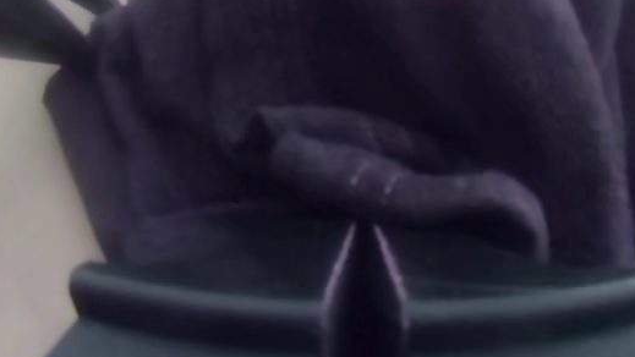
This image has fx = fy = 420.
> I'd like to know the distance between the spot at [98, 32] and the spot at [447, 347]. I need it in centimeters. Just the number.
16.3
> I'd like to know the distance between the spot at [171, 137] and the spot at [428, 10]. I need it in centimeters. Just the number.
8.9
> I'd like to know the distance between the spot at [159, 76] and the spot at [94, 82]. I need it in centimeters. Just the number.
4.2
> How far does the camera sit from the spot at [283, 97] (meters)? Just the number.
0.116
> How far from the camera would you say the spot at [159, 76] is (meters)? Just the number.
0.129
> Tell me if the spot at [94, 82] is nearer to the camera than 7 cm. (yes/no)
no
